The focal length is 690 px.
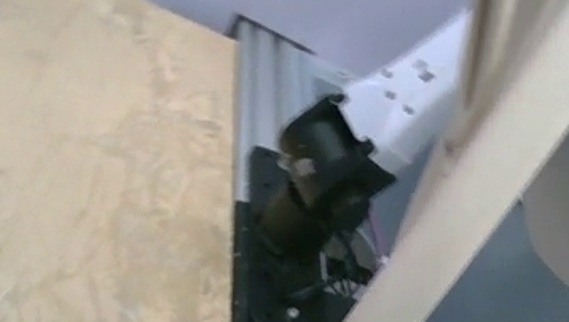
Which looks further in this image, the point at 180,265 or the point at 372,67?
the point at 372,67

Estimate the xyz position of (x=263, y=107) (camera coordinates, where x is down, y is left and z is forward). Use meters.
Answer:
(-0.054, 0.019, 0.737)

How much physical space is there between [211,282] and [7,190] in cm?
16.3

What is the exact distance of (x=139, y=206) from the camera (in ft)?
1.890

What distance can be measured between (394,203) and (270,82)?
18.9 centimetres

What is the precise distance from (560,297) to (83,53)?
58.3cm

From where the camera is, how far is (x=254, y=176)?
2.138 ft

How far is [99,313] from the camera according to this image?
19.47 inches

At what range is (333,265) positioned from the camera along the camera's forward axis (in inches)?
24.59

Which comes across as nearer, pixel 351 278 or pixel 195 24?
pixel 351 278

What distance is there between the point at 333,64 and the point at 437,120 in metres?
0.367

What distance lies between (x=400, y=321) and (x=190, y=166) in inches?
20.55

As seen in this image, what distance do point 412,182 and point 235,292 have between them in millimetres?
297

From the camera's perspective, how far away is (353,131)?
0.516m

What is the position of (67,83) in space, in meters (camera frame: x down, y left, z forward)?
(-0.063, 0.182, 0.626)

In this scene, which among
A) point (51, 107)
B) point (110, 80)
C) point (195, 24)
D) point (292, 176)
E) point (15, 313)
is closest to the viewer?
point (15, 313)

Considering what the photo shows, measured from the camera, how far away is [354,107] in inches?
20.44

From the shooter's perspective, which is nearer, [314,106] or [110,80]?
[314,106]

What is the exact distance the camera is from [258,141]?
697 millimetres

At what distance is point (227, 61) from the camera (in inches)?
30.00

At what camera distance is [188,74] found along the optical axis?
28.25 inches

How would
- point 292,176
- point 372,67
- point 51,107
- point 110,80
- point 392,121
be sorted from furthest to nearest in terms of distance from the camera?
point 372,67 > point 110,80 > point 51,107 > point 292,176 > point 392,121

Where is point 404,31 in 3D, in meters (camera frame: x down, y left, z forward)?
(-0.151, -0.143, 0.820)
